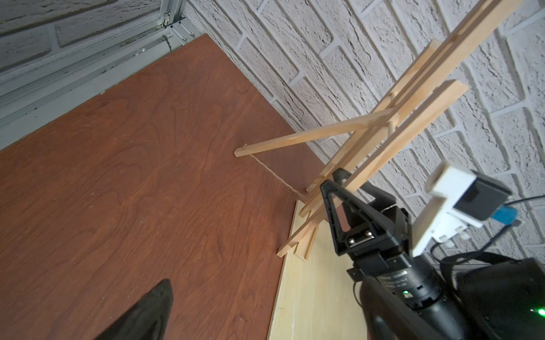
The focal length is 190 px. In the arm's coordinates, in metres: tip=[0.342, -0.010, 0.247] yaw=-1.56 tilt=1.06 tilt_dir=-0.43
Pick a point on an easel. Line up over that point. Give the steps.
Easel: at (472, 34)
Where the gripper would land: (165, 275)
Offset right in the picture ~ 0.132 m
Offset up in the picture ~ 0.175 m
Picture right, in the arm's axes = (cos(yaw), sin(yaw)) = (cos(-1.56), sin(-1.56)) = (0.011, -1.000)
Picture up, in the arm's axes = (-sin(yaw), cos(yaw)) = (1.000, 0.011)
Move = offset right * picture right + offset up * picture up = 0.132 * (0.011, -1.000) + 0.175 * (1.000, 0.011) = (0.176, -0.130) m
New position = tip + move = (0.342, -0.010) + (0.176, -0.130) = (0.518, -0.140) m
Length of the move = sqrt(0.176**2 + (-0.130)**2) = 0.219 m
Lined up to begin with (within 0.02 m)? 0.219 >= 0.02, so no
